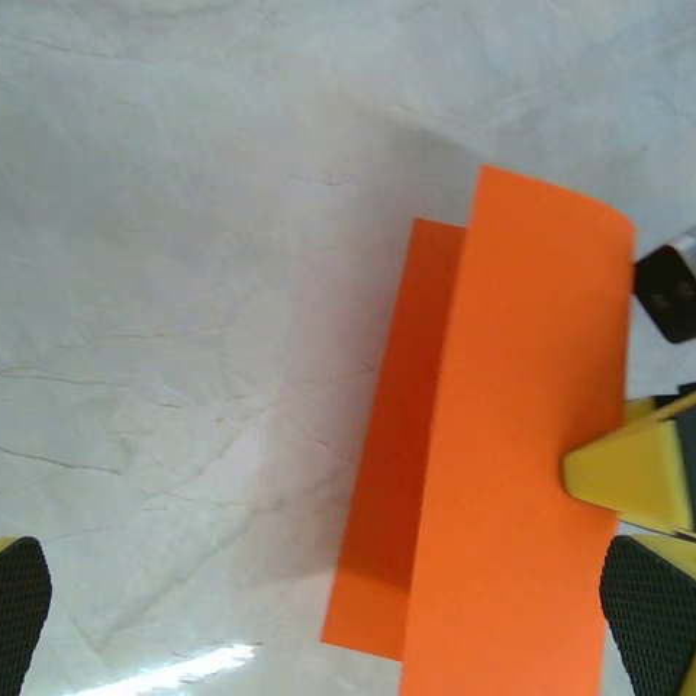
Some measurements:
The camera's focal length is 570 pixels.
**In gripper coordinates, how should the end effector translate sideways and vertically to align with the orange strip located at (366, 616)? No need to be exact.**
2 centimeters right and 13 centimeters down

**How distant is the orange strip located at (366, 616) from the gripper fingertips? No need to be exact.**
16 centimeters

